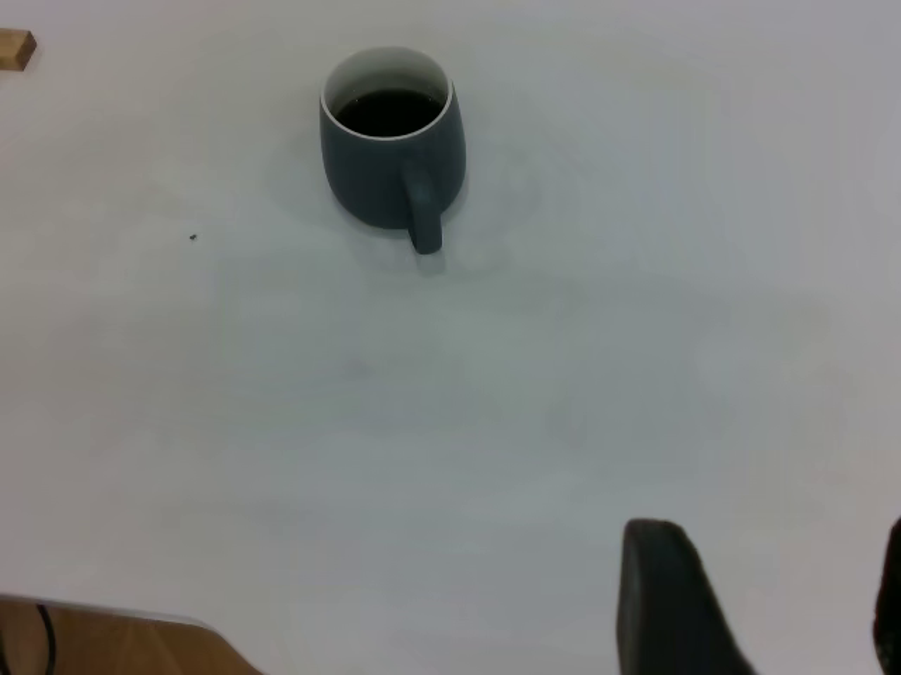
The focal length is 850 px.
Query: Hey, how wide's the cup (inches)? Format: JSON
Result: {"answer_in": 3.6}
